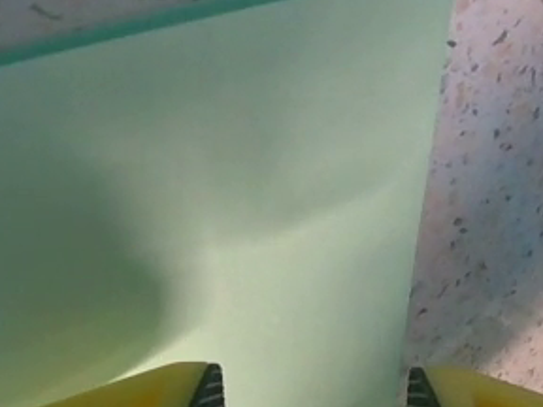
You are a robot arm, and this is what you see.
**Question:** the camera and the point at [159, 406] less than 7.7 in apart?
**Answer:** Yes.

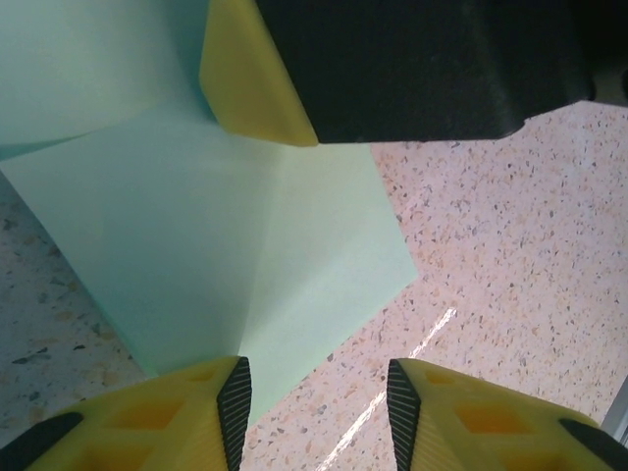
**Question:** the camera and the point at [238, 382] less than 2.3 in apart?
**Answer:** No.

